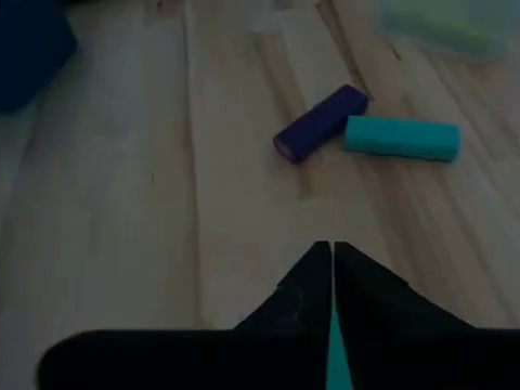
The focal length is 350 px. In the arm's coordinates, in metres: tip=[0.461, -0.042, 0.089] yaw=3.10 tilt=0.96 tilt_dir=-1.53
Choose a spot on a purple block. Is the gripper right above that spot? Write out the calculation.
Purple block: at (321, 122)
Going straight down, the gripper lands at: (337, 332)
Error right in the image ≈ -0.004 m
Error up in the image ≈ 0.140 m
Image right, in the arm's axes = (cos(yaw), sin(yaw)) = (cos(3.10), sin(3.10)) = (-0.999, 0.042)
Image up, in the arm's axes = (-sin(yaw), cos(yaw)) = (-0.042, -0.999)
Move = error right × image right + error up × image up = -0.004 × (-0.999, 0.042) + 0.140 × (-0.042, -0.999) = (-0.002, -0.140) m
Goal = tip + move = (0.461, -0.042) + (-0.002, -0.140) = (0.459, -0.182) m
Distance to move = √((-0.002)² + (-0.140)²) = 0.140 m
Lined up (within 0.02 m)? 0.140 ≥ 0.02, so no
